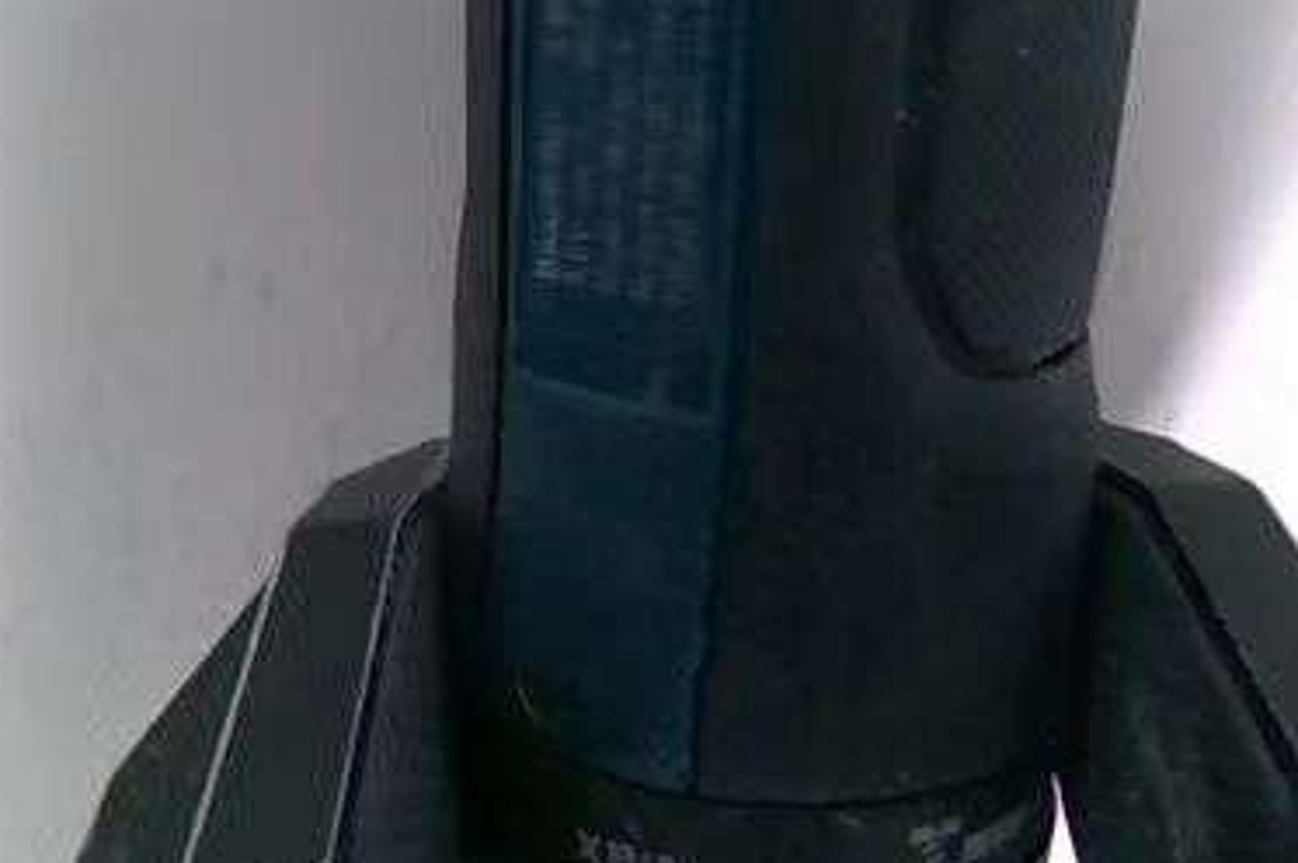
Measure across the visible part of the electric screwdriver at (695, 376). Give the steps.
True size ≈ 3.5 cm
Opposite edges: (455, 371), (1096, 386)
Apparent size = √((1096 − 455)² + (386 − 371)²) = 641 px
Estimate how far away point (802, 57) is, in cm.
6.3
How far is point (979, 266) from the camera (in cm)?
6.7
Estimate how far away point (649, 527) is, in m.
0.070
